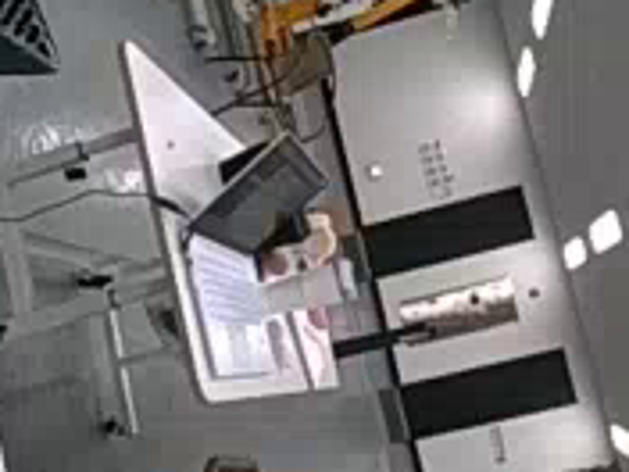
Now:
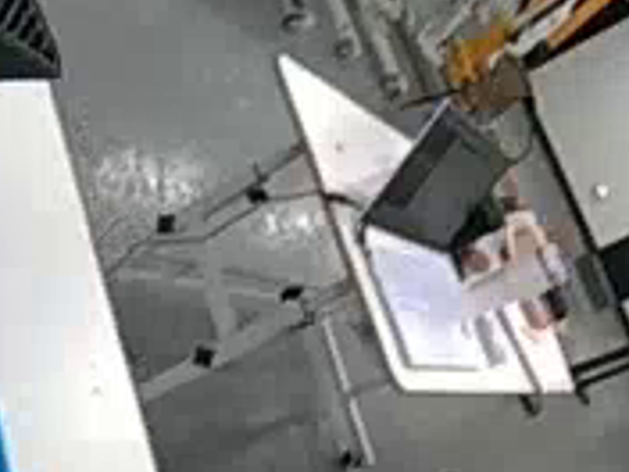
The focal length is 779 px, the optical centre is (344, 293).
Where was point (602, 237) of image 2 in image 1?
[368, 215]
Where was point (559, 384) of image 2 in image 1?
[327, 380]
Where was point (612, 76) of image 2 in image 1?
[404, 68]
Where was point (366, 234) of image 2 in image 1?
[190, 241]
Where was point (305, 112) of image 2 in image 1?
[145, 108]
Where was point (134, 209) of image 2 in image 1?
out of view
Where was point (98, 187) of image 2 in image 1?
out of view
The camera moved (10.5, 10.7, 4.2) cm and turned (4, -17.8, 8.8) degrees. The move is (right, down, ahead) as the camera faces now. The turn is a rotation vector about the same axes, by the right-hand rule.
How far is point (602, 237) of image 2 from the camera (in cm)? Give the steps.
In image 1: (368, 215)
Lens distortion: small
Without the rotation = (368, 215) rotated by (-4, 17.8, -8.8) degrees = (610, 245)
Shift in x = 610 - 602 = 8 px, too small to triangulate
Depth by eye ≈ 856.0 cm
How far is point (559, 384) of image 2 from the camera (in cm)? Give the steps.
In image 1: (327, 380)
Lens distortion: small
Without the rotation = (327, 380) rotated by (-4, 17.8, -8.8) degrees = (595, 423)
Shift in y = 423 - 384 = 39 px
Pixels from centre = 423 - 293 = 130 px
Depth = (focal length × move down - pixels from centre × move ahead) / shift = (779 × 10.7 - 130 × 4.2) / 39 = (8335.3 - 546) / 39 = 7789.3 / 39 = 199.7 cm
